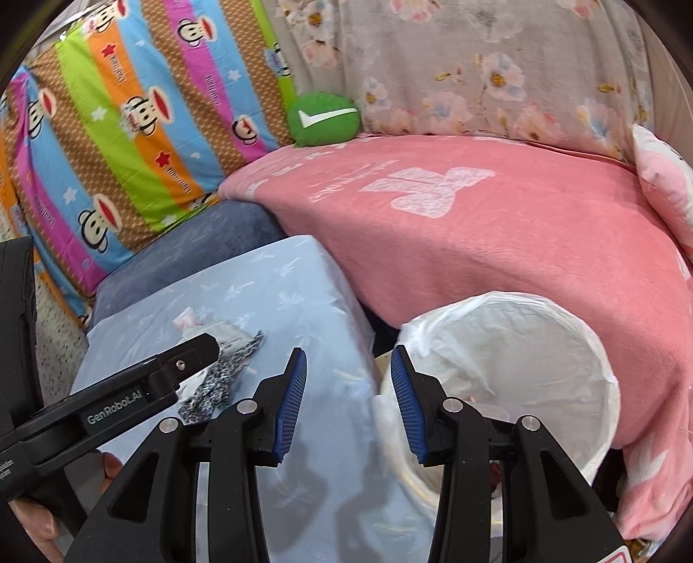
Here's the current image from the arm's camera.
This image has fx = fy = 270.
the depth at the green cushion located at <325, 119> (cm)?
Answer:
106.3
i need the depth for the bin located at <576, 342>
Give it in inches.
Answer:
8.4
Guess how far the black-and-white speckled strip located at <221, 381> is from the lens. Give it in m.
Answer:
0.264
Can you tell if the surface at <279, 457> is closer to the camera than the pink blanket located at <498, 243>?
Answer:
Yes
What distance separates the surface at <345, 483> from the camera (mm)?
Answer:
183
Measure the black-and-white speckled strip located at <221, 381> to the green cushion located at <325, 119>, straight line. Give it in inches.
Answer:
47.3
